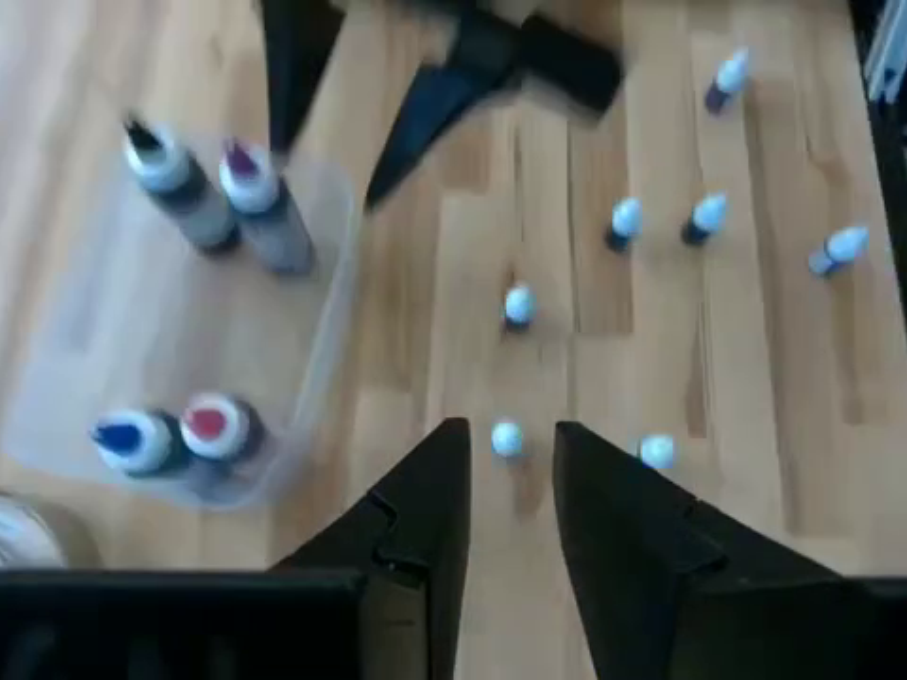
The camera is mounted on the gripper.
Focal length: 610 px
Query: From the tips of the fingers, how far forward along the approach axis is the tub at 85,359? In centimeters, please.
Result: 26.6
Query: The distant bottle at 505,441: how far in front of the fingers, along the direction the hand points? In centimeters, please.
Result: 23.2
Query: Give the lateral move that would center the gripper on the tub at 85,359. In centimeters, please.
Result: left 25.5
